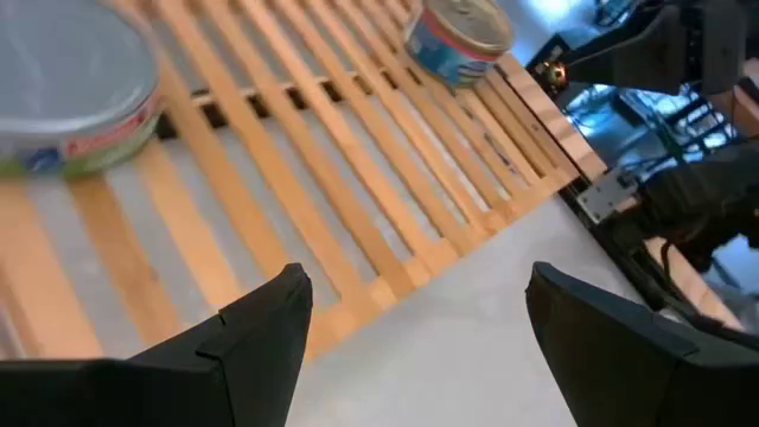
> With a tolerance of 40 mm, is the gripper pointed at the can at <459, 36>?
no
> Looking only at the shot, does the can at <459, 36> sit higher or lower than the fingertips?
higher
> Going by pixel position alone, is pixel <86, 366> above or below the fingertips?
below
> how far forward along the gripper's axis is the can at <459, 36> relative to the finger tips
approx. 22.5 cm
